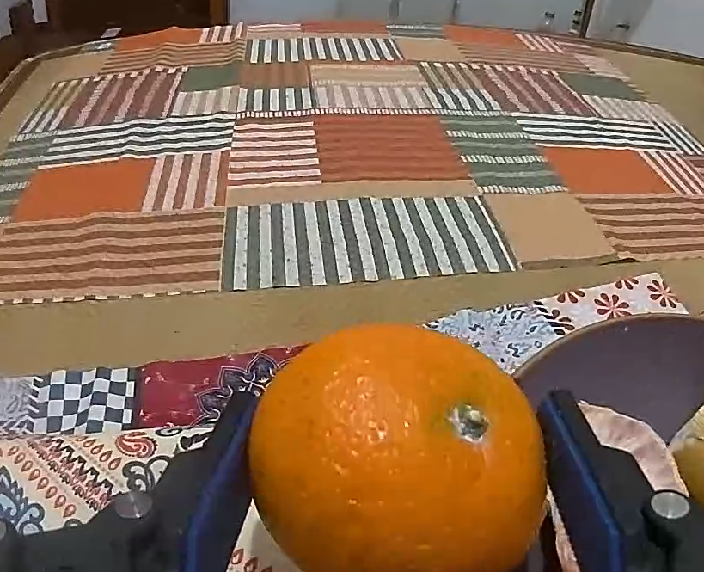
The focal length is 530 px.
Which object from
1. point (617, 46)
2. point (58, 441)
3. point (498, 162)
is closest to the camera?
point (58, 441)

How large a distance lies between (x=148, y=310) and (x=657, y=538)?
1.493ft

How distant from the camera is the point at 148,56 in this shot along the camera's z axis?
35.13 inches

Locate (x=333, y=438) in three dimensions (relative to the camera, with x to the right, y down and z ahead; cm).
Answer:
(-0.4, 2.6, 8.9)

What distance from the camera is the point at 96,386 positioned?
39.5 cm

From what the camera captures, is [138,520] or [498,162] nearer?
[138,520]

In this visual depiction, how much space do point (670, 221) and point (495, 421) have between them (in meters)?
0.64

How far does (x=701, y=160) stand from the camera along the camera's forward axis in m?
0.73

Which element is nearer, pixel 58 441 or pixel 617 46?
pixel 58 441

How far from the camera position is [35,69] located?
874 mm

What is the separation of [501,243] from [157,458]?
448mm

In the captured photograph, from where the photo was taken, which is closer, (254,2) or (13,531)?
(13,531)

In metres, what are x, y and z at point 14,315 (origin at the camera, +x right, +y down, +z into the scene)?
(-0.332, 0.031, 0.441)

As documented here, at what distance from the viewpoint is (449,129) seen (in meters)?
0.71

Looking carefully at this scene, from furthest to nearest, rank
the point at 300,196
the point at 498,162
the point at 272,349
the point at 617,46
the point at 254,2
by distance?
the point at 254,2
the point at 617,46
the point at 498,162
the point at 300,196
the point at 272,349

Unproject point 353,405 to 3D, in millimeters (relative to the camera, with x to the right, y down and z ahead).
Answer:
(0, 21, 91)

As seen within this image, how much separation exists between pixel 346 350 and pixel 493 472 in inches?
1.41

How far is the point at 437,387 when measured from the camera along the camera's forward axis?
95 millimetres

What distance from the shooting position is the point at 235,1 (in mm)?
1699

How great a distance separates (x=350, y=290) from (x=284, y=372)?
1.254 ft

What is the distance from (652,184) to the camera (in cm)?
65.1

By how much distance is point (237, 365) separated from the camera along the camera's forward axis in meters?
0.42

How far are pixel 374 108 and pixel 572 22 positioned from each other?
163.6 centimetres
